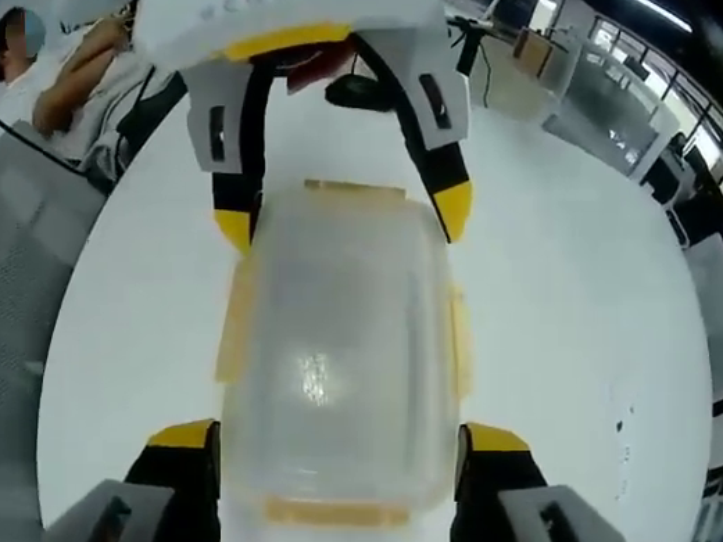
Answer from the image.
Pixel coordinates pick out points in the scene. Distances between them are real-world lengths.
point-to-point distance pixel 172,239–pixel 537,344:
34.1cm
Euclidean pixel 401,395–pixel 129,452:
20.4cm
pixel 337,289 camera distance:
19.1cm
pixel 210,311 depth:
19.8cm
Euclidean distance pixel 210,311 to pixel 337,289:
10.0cm
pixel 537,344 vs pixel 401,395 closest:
Pixel 401,395
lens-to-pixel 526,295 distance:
24.5cm
